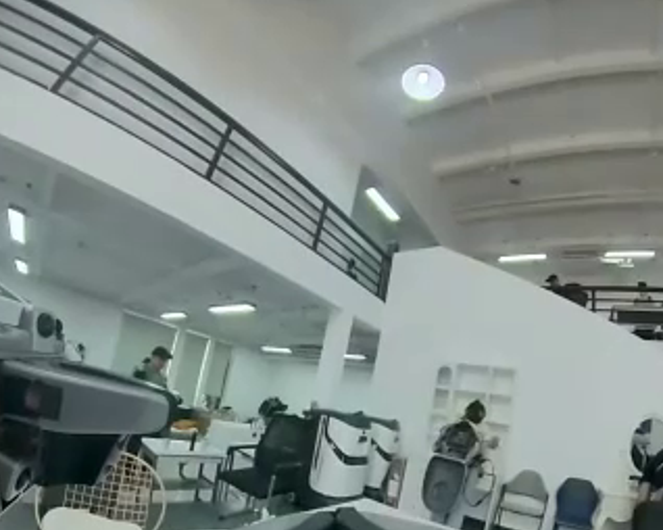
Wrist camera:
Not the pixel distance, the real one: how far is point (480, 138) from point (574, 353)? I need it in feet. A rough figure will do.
12
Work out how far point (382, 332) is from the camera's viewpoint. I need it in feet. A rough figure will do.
13
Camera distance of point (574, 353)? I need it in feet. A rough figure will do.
9
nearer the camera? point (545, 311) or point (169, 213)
point (169, 213)
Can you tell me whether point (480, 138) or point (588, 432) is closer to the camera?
point (588, 432)
